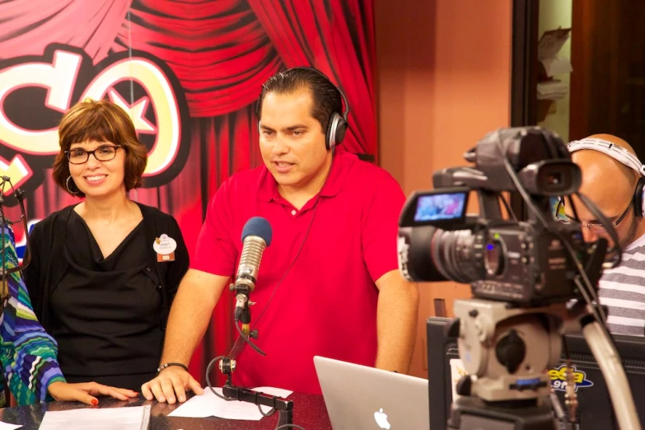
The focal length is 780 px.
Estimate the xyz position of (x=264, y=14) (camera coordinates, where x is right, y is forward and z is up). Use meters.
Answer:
(-0.27, 3.65, 0.93)

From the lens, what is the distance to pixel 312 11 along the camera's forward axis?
3744 mm

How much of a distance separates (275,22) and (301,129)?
1.37m

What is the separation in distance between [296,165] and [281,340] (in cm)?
56

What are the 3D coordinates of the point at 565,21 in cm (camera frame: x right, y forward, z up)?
(122, 394, 97)

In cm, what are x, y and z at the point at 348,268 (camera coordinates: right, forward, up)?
(9, 253, -17)

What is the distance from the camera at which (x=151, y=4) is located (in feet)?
11.4

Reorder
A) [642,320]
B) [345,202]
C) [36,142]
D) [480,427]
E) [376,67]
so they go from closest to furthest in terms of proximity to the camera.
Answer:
[480,427] → [642,320] → [345,202] → [36,142] → [376,67]

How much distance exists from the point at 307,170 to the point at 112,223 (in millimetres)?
807

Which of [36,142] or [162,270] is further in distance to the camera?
[36,142]

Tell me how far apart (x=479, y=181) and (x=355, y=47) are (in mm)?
2732

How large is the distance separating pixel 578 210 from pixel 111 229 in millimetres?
1627

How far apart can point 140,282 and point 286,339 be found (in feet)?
1.96

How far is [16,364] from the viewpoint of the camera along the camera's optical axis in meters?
2.47

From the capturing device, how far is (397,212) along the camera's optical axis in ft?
8.32

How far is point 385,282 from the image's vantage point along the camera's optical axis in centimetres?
244

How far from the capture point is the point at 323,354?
2.54 metres

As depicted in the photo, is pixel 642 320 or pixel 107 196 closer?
pixel 642 320

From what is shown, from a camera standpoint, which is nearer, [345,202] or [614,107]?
[345,202]

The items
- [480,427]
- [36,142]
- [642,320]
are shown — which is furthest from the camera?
[36,142]

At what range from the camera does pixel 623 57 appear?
12.5ft

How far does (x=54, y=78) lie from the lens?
336 cm

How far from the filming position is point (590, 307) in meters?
1.12
